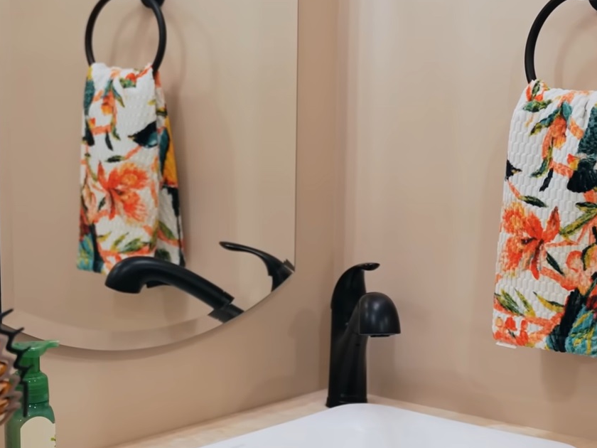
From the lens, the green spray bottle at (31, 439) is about 1.8 m away.
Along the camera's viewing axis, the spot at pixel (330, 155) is 2.4 m out.
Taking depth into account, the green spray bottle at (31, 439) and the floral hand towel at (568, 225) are 0.6 m apart.
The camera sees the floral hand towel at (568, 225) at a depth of 2.0 m.
